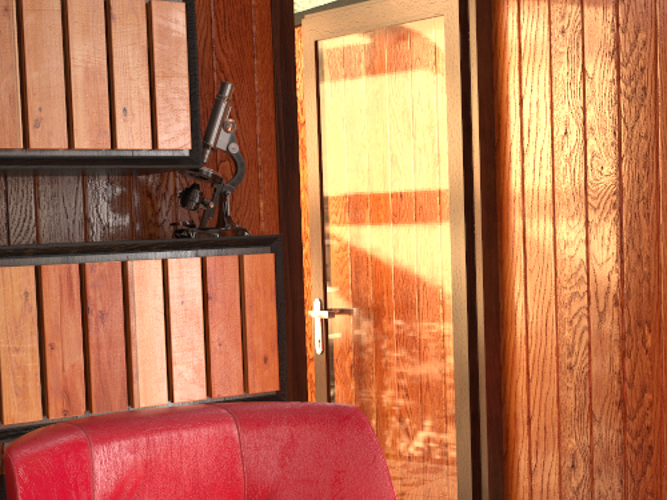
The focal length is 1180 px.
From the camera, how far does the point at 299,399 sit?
3.06 meters

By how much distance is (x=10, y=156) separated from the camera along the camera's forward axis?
91.8 inches

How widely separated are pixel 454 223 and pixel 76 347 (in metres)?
1.46

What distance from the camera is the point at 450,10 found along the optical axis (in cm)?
350

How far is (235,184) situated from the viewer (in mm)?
2717

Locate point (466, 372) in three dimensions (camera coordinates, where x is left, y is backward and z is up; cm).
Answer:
(-39, -350, -36)

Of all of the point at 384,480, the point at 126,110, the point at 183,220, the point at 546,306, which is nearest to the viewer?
the point at 384,480

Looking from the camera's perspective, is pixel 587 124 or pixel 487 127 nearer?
pixel 587 124

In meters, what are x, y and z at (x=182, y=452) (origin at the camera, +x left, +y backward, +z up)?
(0.22, -1.68, -0.29)

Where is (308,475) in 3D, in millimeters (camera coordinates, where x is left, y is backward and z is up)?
(36, -1717, -330)

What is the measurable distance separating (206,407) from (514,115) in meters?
1.88

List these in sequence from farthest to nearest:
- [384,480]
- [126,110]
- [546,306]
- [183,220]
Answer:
1. [546,306]
2. [183,220]
3. [126,110]
4. [384,480]

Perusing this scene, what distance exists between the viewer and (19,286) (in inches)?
90.9

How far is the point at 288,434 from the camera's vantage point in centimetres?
173

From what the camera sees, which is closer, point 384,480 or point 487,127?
point 384,480

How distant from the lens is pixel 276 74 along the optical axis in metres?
3.03

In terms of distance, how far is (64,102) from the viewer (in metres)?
2.37

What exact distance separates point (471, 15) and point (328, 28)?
1.91ft

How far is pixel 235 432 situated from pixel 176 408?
0.10m

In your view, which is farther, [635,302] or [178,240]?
[635,302]

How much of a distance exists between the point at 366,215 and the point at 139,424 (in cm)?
218

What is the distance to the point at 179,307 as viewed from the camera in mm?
2513

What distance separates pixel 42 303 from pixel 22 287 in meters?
0.05
